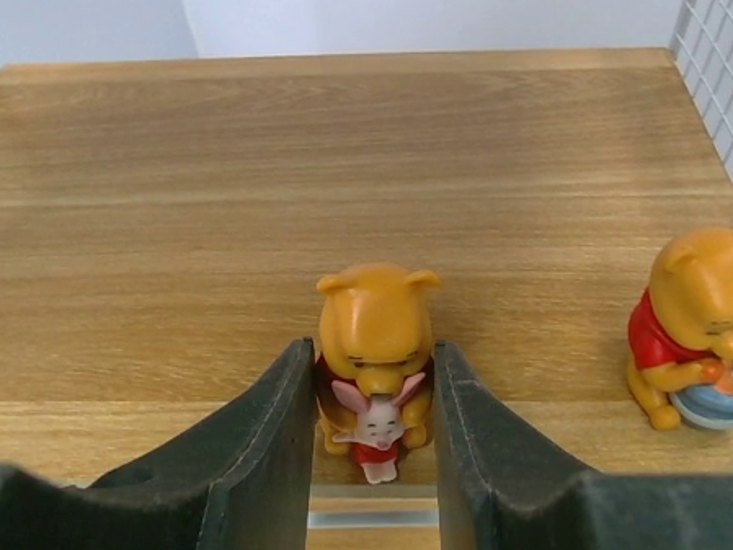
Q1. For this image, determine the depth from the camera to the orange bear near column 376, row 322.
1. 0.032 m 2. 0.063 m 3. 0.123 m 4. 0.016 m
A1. 3

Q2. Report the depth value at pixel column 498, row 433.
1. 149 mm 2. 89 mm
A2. 2

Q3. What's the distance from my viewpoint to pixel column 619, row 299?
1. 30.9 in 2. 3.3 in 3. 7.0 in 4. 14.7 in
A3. 3

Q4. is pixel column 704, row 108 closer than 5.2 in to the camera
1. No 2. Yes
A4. 1

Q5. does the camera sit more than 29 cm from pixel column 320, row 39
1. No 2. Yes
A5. 2

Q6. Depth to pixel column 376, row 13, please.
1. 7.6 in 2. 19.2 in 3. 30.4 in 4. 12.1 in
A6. 2

